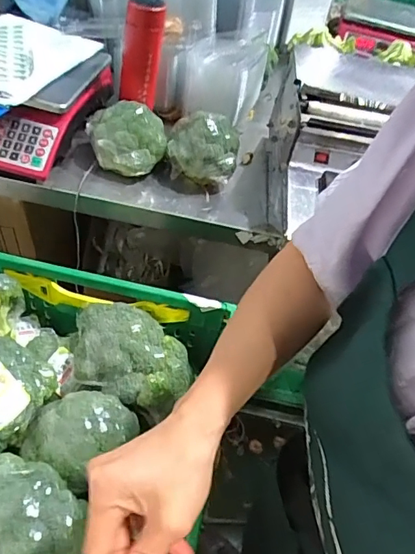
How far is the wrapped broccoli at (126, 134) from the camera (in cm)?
75.4
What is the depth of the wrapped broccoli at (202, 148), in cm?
76.6
